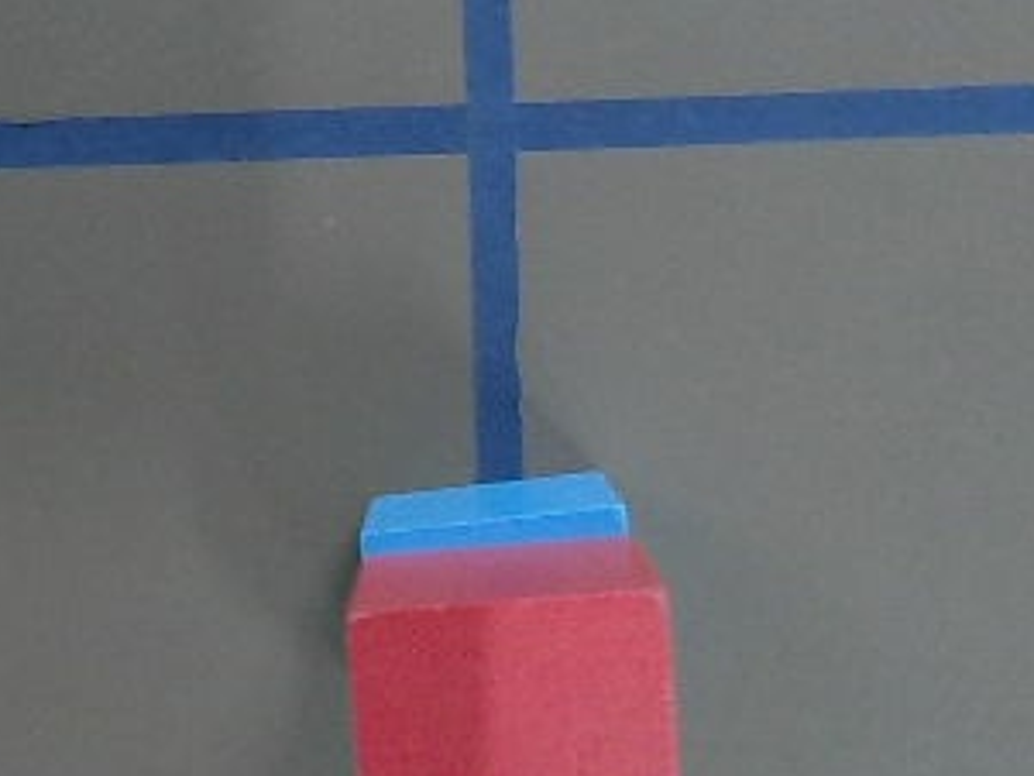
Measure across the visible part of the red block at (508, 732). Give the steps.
Actual span ≈ 5.0 cm
Edges: (355, 745), (677, 718)
Span in pixels = √((677 − 355)² + (745 − 718)²) = 323 px
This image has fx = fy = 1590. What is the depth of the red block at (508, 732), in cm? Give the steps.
Distance from the camera = focal length × actual span ÷ span in pixels = 1590 × 5.0 ÷ 323 = 24.6 cm
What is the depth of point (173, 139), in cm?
32.4
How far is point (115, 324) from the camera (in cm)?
32.9
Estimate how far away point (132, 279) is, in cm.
32.7
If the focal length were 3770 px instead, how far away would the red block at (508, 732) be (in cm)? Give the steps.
Distance from the camera = focal length × actual span ÷ span in pixels = 3770 × 5.0 ÷ 323 = 58.4 cm
